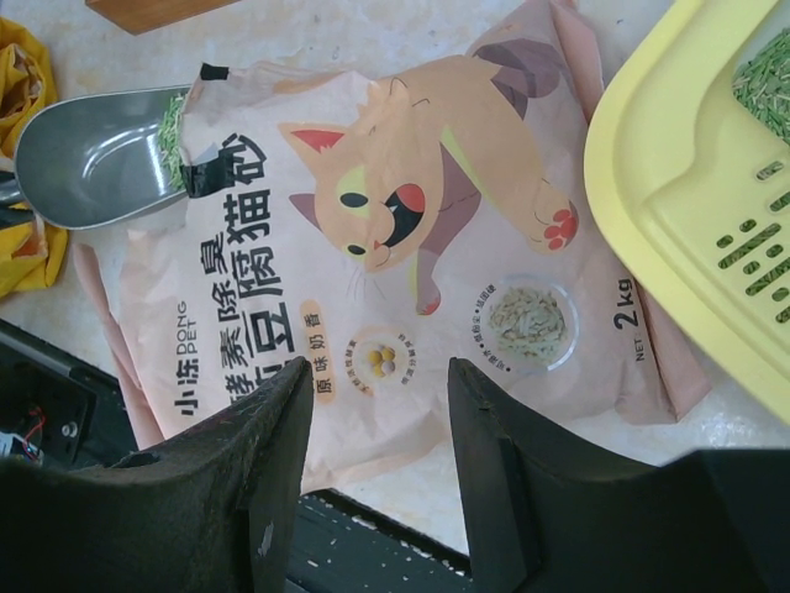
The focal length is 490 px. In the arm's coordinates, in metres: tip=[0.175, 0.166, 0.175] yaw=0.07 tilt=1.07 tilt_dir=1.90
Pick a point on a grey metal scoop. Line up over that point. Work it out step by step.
Grey metal scoop: pixel (87, 159)
Going straight down, the gripper lands at: (497, 367)
Offset right in the image ≈ -0.247 m
Offset up in the image ≈ 0.136 m
Image right, in the arm's axes = (cos(yaw), sin(yaw)) = (cos(0.07), sin(0.07)) = (0.998, 0.070)
Image up, in the arm's axes = (-sin(yaw), cos(yaw)) = (-0.070, 0.998)
Move = offset right × image right + offset up × image up = -0.247 × (0.998, 0.070) + 0.136 × (-0.070, 0.998) = (-0.256, 0.118) m
New position = tip + move = (0.175, 0.166) + (-0.256, 0.118) = (-0.081, 0.284) m
Length of the move = √((-0.256)² + 0.118²) = 0.282 m
Lined up already (within 0.02 m)? 0.282 ≥ 0.02, so no
